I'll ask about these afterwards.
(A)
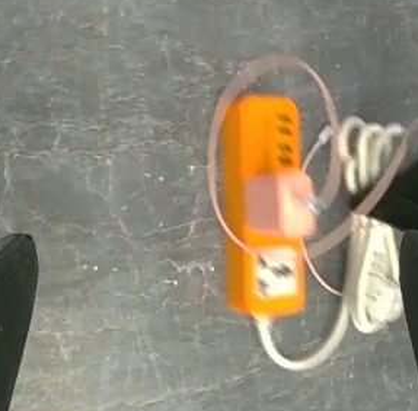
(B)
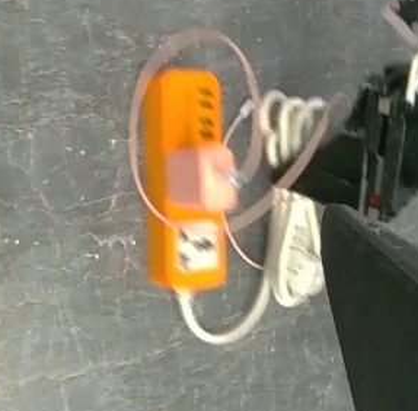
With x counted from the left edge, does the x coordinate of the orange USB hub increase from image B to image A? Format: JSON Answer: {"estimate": "yes"}
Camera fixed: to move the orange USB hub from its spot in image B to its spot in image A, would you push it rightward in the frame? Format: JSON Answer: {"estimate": "yes"}
